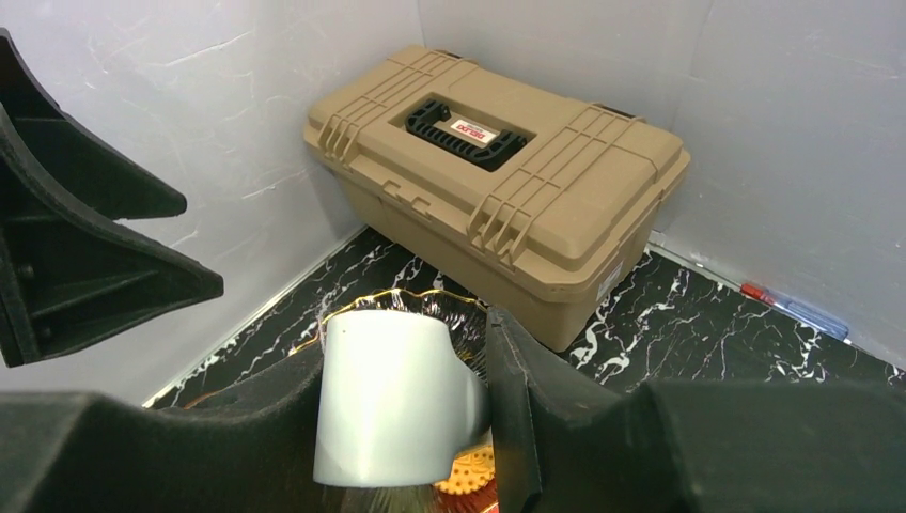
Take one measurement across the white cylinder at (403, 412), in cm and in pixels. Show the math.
Real size ≈ 3.5 cm
Opposite edges: (397, 485), (412, 313)
Size in the image = √((412 − 397)² + (485 − 313)²) = 173 px
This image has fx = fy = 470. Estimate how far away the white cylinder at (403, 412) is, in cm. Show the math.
Distance = focal length × real size / size in the image = 470 × 3.5 / 173 = 9.5 cm
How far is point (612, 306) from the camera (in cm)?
61.3
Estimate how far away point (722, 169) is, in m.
0.55
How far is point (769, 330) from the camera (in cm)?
56.3
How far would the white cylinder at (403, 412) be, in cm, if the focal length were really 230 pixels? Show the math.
Distance = focal length × real size / size in the image = 230 × 3.5 / 173 = 4.7 cm
